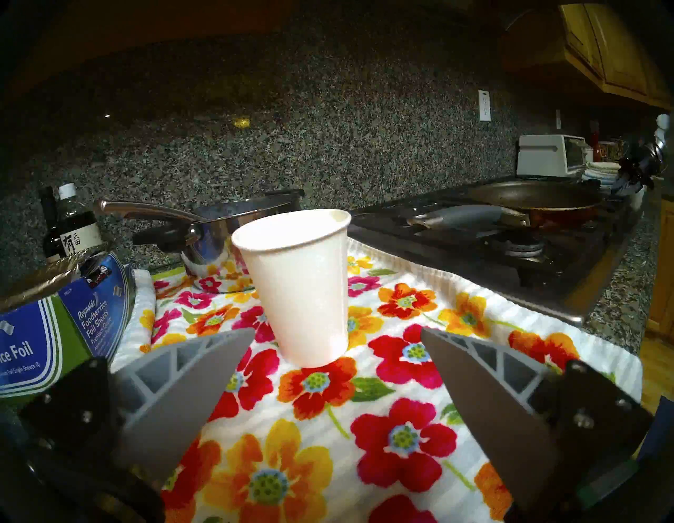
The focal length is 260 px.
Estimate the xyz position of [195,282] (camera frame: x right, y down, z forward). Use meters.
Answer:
(-0.200, 0.031, 0.351)

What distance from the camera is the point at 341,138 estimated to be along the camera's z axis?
0.63 metres

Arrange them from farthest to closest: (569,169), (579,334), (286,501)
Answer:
(569,169), (579,334), (286,501)

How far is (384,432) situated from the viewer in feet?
0.43

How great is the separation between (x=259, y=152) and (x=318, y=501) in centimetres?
59.2

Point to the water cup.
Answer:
(302,289)

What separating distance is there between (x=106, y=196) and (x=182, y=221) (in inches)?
12.70

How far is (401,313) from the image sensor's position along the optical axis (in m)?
0.25

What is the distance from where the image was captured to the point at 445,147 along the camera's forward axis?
0.81 meters

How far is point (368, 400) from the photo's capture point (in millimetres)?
157

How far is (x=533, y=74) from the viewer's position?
845mm

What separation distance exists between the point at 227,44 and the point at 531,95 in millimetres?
1299

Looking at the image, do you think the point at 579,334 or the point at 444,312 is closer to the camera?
the point at 579,334

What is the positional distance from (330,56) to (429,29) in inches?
15.10

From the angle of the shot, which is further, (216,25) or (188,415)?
(216,25)

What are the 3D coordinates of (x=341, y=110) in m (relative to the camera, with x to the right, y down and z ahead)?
(0.015, -0.374, 0.613)

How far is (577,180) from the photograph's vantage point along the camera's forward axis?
0.74 meters

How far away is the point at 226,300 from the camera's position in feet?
1.05
